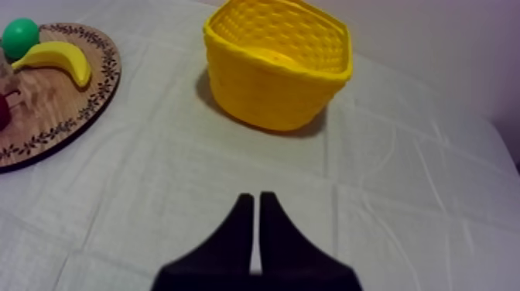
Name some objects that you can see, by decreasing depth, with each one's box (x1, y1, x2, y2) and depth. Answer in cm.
- yellow toy banana: [12, 41, 91, 87], 31.3 cm
- yellow plastic basket: [204, 0, 352, 131], 29.2 cm
- round wooden tray: [0, 23, 121, 173], 28.7 cm

